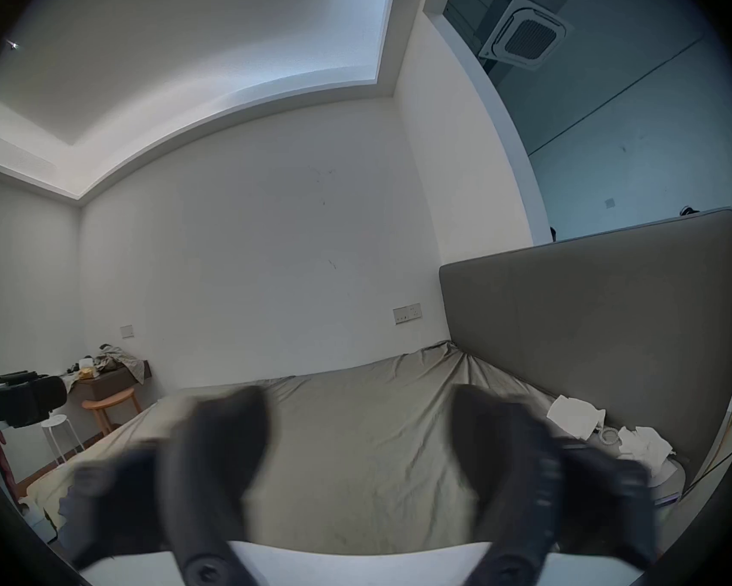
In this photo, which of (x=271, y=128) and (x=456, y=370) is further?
(x=271, y=128)

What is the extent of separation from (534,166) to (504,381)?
5840mm

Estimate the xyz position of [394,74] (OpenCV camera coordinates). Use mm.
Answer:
(209, -1513, 1227)

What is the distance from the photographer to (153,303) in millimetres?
1362

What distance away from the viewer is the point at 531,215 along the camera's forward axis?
27.15 inches

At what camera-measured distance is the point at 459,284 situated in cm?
119.6

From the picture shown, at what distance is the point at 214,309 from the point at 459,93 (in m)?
1.838

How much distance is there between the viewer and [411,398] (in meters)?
0.944

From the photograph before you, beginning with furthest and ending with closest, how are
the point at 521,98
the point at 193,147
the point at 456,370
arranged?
the point at 521,98 > the point at 193,147 > the point at 456,370

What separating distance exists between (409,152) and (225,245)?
1.397m

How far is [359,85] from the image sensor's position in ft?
4.270

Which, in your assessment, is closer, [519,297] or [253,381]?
[519,297]

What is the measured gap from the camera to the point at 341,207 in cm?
146.1

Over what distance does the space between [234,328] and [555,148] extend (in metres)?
6.218

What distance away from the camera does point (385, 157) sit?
1.472 metres

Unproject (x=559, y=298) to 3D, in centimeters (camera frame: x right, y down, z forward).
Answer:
(54.0, 2.4, 54.1)

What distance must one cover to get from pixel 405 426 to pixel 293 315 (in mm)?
967

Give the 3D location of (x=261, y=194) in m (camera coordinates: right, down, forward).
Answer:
(-0.687, -0.639, 1.418)

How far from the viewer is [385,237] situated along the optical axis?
1487 mm

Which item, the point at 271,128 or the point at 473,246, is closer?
the point at 473,246

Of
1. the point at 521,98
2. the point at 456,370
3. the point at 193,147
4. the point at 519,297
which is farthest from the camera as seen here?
the point at 521,98

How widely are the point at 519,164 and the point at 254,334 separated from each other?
1644 mm

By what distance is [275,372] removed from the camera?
145.4 cm
